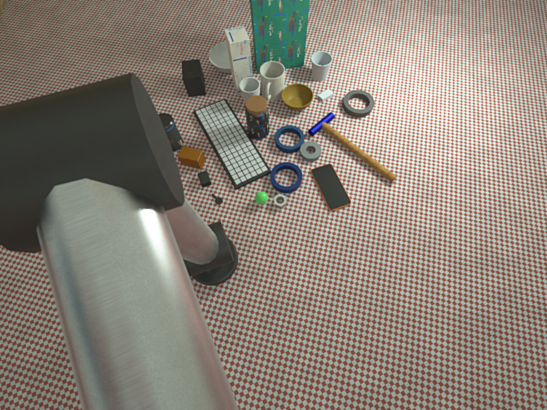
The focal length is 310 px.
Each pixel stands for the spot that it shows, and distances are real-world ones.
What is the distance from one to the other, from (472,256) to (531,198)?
0.30m

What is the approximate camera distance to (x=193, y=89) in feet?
3.65

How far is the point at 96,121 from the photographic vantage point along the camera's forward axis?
196mm

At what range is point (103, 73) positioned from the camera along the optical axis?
1.20 metres

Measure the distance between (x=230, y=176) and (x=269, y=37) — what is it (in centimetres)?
51.2

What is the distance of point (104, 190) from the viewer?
0.20 meters

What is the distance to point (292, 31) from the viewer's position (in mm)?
1057

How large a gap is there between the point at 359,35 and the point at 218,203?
0.94m

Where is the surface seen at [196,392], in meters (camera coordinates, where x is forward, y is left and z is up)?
(0.177, 0.044, -0.108)

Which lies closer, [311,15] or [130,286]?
[130,286]

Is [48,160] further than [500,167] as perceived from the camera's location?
No

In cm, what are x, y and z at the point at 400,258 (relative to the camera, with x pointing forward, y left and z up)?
(87.3, -36.2, -15.3)

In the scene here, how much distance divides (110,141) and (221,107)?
956mm

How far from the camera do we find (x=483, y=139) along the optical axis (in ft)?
3.42

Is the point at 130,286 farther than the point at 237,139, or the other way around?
the point at 237,139

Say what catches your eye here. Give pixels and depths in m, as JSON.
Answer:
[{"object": "keyboard", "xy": [232, 143], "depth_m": 1.030}, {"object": "bowl", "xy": [297, 96], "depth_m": 1.129}, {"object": "ball", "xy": [261, 197], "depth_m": 0.919}]

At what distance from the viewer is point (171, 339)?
181mm

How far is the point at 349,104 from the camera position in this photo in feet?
3.56
